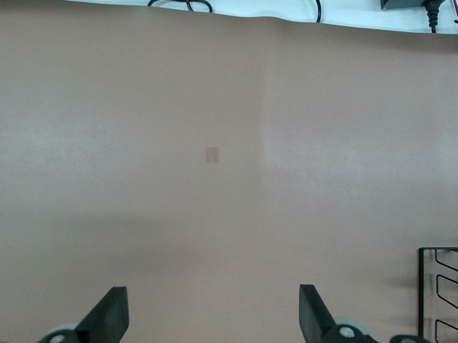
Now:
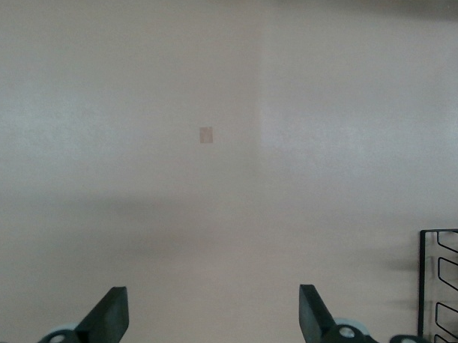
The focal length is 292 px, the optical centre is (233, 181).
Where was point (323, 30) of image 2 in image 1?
[322, 59]
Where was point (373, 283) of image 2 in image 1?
[373, 300]
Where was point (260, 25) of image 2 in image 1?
[264, 54]
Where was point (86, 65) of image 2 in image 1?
[100, 88]
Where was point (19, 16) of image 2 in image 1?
[41, 43]
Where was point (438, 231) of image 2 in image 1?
[435, 249]
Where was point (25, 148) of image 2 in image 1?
[39, 165]
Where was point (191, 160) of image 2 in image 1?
[198, 179]
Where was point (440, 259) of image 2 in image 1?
[438, 276]
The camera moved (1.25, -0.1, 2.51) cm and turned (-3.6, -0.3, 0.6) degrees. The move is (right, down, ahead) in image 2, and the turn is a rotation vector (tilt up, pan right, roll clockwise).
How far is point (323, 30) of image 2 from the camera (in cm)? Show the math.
Match in image 1: (322, 59)
Lens distortion: small
With the camera's turn undone = (322, 59) rotated by (3.6, 0.3, -0.6) degrees = (325, 36)
Parallax in y = 36 - 30 = 6 px, too small to triangulate
Depth ≈ 53.7 cm
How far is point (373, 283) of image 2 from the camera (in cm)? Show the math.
Match in image 1: (373, 300)
Lens distortion: small
With the camera's turn undone = (373, 300) rotated by (3.6, 0.3, -0.6) degrees = (373, 278)
Parallax in y = 278 - 283 = -5 px, too small to triangulate
Depth ≈ 55.9 cm
